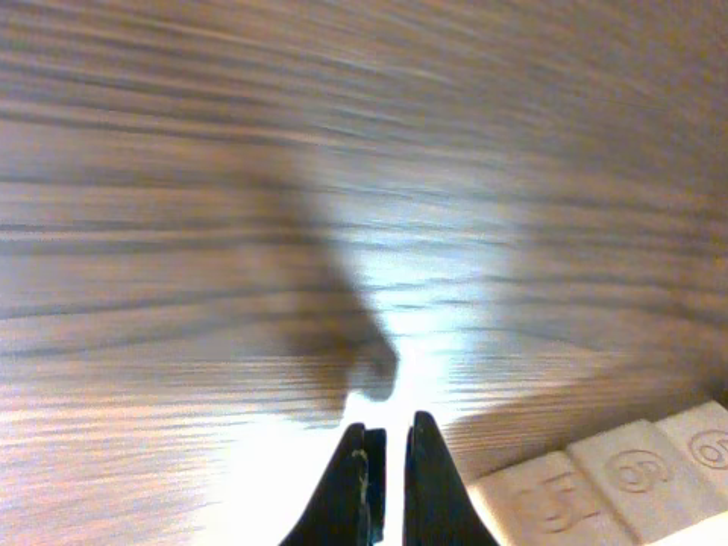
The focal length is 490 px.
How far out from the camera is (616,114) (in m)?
0.082

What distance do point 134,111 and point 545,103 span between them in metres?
0.059

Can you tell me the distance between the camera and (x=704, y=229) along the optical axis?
0.106 m

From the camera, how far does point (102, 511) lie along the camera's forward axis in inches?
3.55

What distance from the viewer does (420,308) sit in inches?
3.54

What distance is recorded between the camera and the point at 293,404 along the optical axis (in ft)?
0.301

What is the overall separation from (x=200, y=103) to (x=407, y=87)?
2.7 centimetres

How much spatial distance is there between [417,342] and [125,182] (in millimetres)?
57

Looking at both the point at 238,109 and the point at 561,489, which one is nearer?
the point at 238,109

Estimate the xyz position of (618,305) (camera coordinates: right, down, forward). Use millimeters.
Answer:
(58, 7, 110)

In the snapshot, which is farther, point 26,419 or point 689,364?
point 689,364

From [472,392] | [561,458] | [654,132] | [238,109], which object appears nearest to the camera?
[238,109]

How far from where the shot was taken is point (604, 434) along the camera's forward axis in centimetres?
13.8

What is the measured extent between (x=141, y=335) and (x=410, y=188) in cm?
4.6

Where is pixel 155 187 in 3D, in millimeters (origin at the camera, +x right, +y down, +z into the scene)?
(-27, -11, 64)

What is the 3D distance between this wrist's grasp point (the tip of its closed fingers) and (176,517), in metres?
0.041

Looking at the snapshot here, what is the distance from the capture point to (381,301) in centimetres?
8.6

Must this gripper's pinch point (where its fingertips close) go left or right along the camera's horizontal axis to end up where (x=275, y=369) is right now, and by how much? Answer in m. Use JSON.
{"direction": "left", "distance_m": 0.017}

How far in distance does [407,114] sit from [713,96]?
0.061 m

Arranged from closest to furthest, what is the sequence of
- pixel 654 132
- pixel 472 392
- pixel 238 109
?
pixel 238 109
pixel 654 132
pixel 472 392

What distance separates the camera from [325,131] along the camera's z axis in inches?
2.64

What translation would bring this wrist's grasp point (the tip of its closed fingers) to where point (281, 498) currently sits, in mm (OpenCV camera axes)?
(-19, 14, 10)

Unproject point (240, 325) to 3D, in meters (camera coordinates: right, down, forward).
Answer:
(-0.020, 0.008, 0.079)

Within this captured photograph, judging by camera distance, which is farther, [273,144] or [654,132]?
[654,132]

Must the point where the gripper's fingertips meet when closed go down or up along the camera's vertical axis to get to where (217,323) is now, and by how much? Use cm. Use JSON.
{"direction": "up", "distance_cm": 2.6}

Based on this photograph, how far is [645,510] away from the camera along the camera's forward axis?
0.119 m

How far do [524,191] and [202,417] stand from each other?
0.068m
